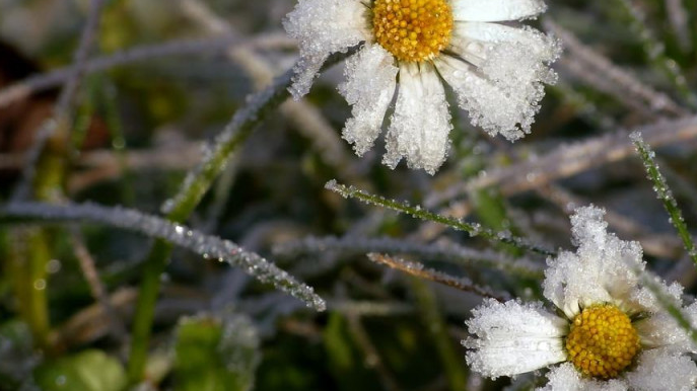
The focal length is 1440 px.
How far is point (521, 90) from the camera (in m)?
0.096
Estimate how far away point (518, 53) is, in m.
0.097
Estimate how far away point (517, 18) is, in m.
0.099
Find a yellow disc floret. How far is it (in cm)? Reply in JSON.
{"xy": [412, 21], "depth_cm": 9.5}
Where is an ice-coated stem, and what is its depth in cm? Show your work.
Pixel: (189, 204)
Opposite edges: (128, 374), (289, 70)
Apparent size = √((289 - 128)² + (374 - 70)²) = 344 px
True size ≈ 2.6 cm
Distance = focal length × true size / apparent size = 1440 × 2.6 / 344 = 10.9 cm
